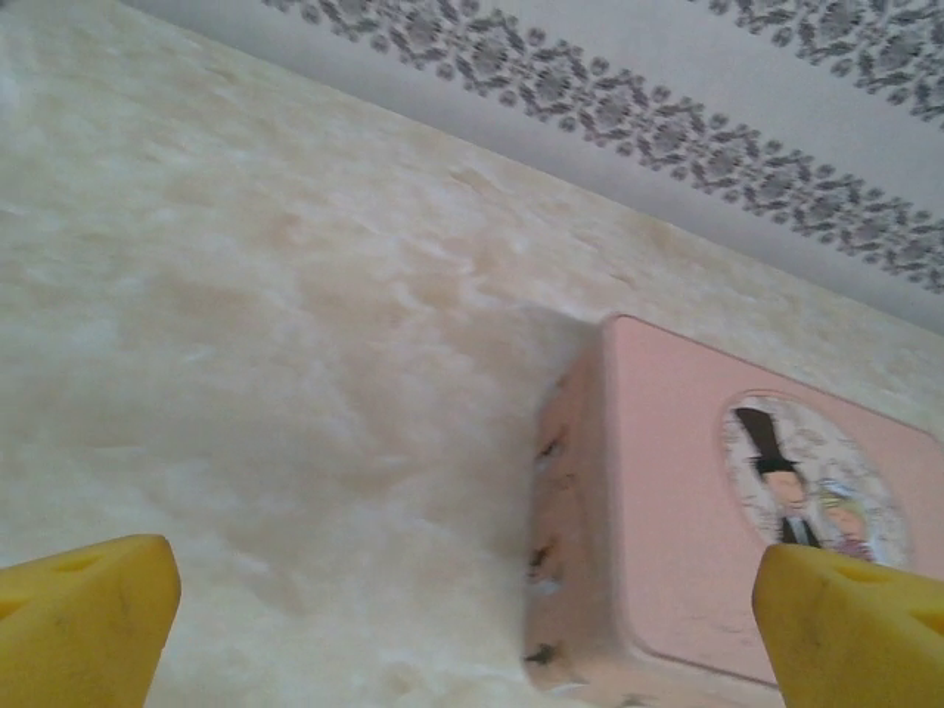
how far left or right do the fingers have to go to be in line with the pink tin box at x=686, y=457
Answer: 103 millimeters to the right, approximately.
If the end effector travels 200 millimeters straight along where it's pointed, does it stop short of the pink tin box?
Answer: Nope
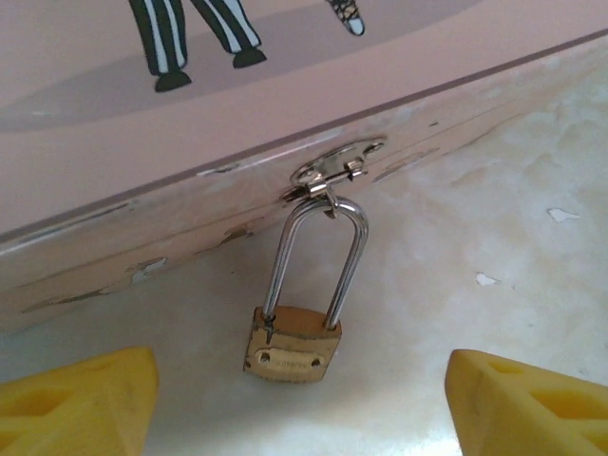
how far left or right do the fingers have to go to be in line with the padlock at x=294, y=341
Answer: 2 millimeters to the left, approximately.
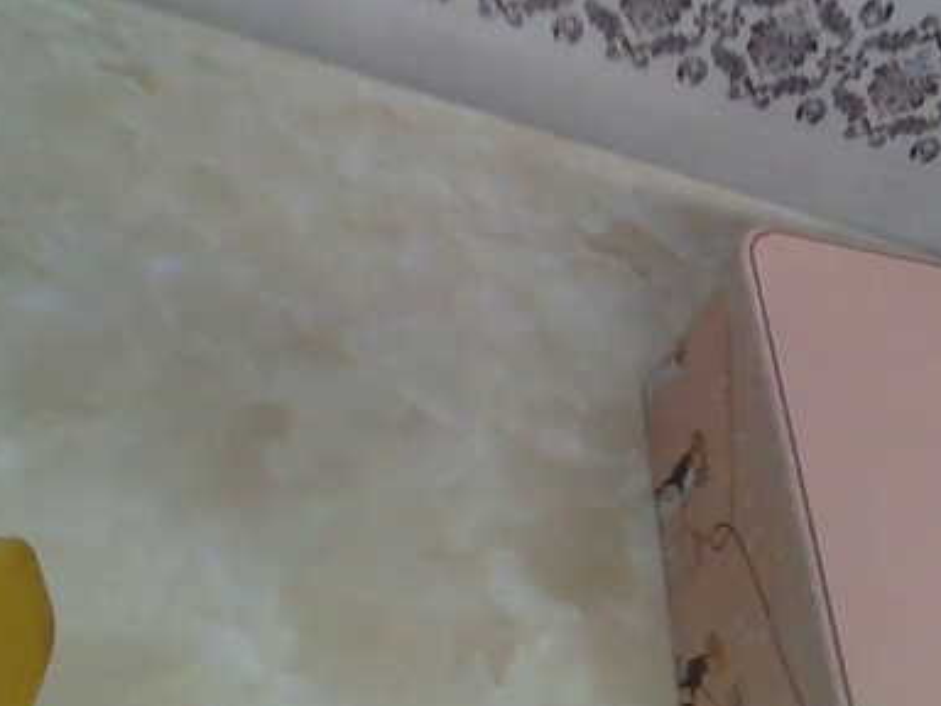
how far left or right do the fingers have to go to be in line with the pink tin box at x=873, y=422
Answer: 98 millimeters to the right, approximately.
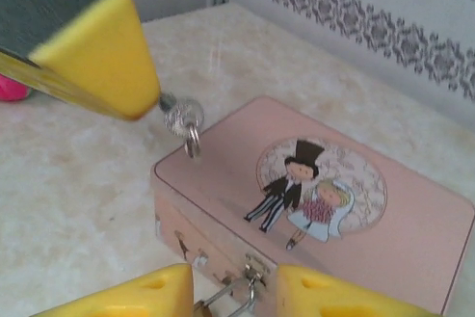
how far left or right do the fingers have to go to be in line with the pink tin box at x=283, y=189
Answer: 43 millimeters to the right, approximately.
